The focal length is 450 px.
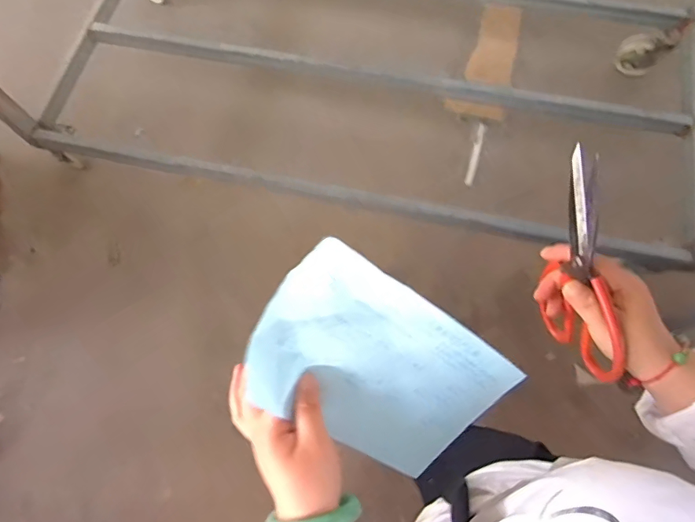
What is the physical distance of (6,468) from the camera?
121.1 centimetres

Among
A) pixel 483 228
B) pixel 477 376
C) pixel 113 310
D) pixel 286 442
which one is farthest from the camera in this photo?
pixel 113 310

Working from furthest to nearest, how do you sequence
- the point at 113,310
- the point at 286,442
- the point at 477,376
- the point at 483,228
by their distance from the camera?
the point at 113,310, the point at 483,228, the point at 477,376, the point at 286,442

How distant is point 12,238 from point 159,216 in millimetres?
460

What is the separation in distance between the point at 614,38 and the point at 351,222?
3.192 ft

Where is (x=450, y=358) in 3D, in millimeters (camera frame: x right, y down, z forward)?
(85, 80, 374)

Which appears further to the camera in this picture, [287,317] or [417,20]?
[417,20]

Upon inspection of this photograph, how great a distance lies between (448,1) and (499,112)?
0.425 metres

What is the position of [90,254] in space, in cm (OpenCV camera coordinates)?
(-79.1, -2.1, 139.6)

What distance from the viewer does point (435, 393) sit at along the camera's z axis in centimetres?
38.5

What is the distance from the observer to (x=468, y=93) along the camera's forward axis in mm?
1400

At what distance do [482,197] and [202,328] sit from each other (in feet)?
3.213

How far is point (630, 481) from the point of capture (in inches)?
11.34

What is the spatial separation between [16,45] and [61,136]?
727mm

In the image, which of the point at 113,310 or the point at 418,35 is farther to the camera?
the point at 418,35

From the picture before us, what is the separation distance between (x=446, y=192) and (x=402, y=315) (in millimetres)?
1249

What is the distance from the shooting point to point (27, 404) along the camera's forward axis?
127.6cm

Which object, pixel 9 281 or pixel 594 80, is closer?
pixel 9 281

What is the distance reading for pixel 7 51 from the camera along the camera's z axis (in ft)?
5.595

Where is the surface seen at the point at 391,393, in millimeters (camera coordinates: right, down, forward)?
(36, 110, 377)

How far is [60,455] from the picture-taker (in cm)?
125.6

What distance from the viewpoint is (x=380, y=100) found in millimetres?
1478

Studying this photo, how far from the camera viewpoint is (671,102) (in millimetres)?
1412
